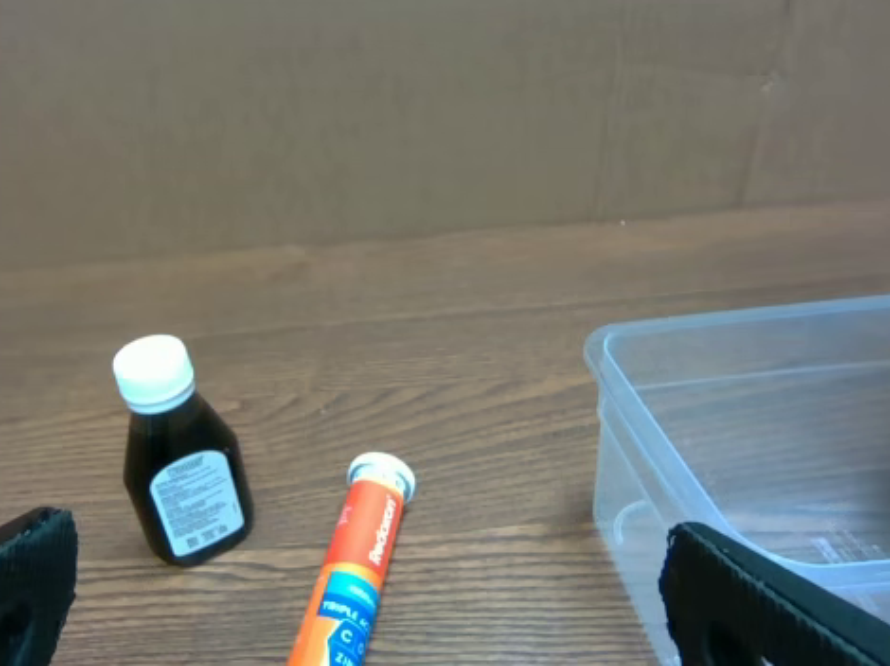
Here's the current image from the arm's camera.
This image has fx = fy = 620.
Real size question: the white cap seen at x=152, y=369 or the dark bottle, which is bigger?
the dark bottle
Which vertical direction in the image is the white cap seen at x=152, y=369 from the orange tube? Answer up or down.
up
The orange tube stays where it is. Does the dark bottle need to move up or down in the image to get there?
down
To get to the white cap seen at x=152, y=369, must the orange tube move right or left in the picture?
left
